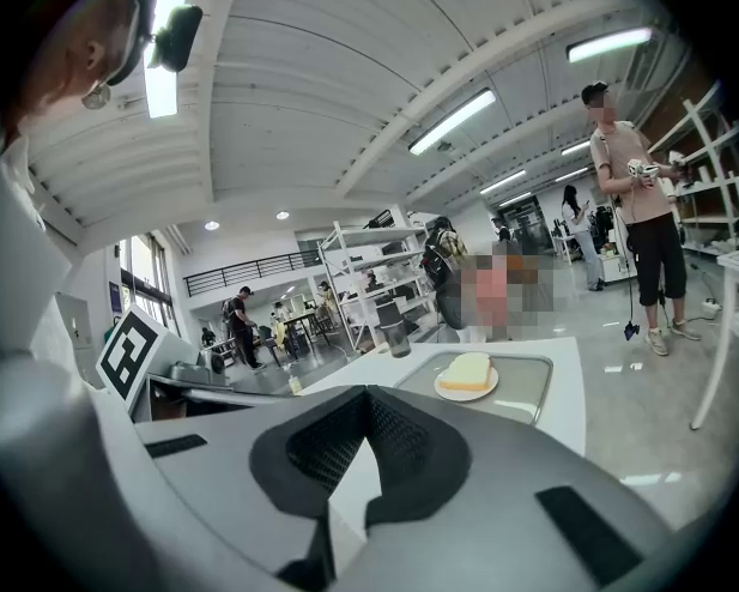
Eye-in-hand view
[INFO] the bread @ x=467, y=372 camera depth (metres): 0.38
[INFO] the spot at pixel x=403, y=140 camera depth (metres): 2.07
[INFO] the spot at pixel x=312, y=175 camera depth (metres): 2.33
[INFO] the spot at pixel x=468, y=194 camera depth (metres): 4.32
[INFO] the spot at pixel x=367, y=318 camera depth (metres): 2.18
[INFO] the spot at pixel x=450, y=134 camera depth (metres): 2.05
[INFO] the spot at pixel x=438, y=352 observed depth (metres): 0.60
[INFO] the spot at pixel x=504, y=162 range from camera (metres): 2.97
